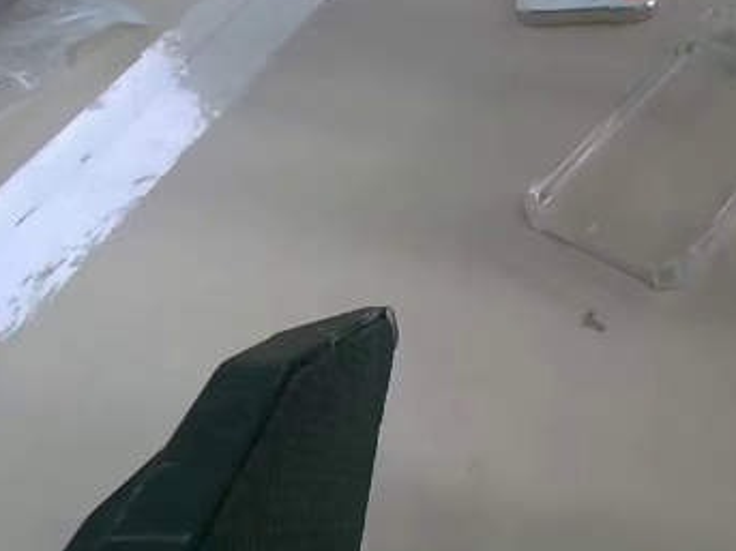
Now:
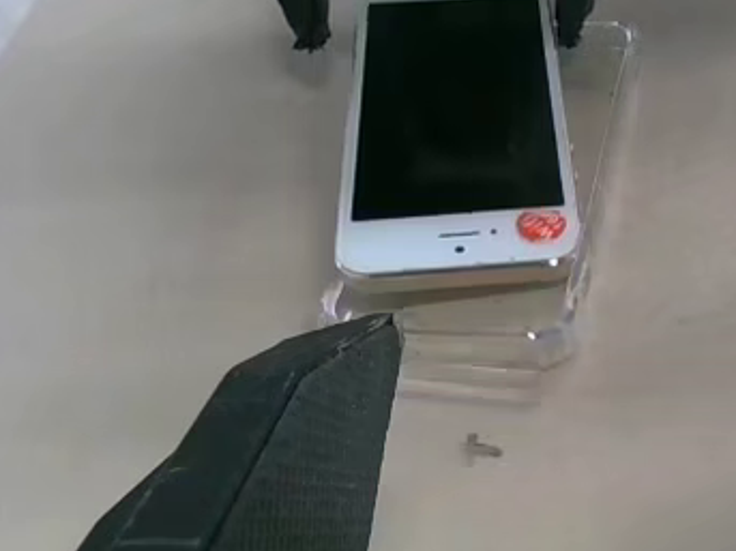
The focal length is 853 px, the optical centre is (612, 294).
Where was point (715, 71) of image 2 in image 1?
out of view
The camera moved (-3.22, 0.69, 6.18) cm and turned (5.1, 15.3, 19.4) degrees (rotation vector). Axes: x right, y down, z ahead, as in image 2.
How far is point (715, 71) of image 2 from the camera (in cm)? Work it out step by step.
Match in image 1: out of view, so can't triangulate
Depth by eye ≈ 23.1 cm
